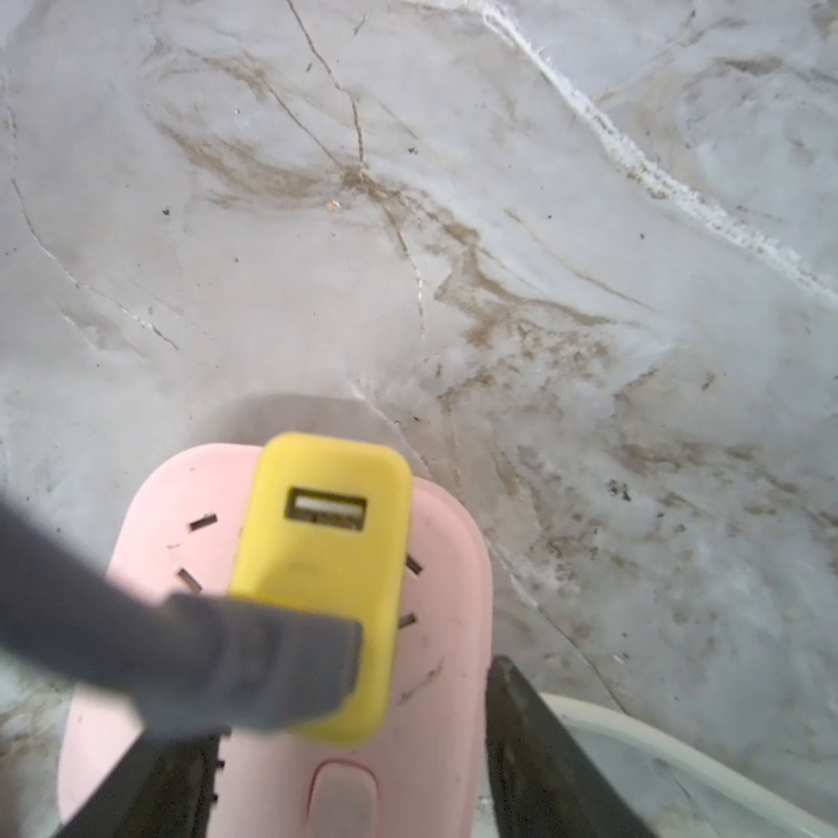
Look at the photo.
Q1. Rebuilding this photo as paper cutout layers, should the pink power strip be placed in front of the yellow USB charger?
A1. No

Q2. With x set to the yellow USB charger's center column, would img[:, x:] contain the pink power strip's center?
A2. No

Q3. Is it false or true that the pink power strip lies on the side of the yellow USB charger opposite the left?
A3. False

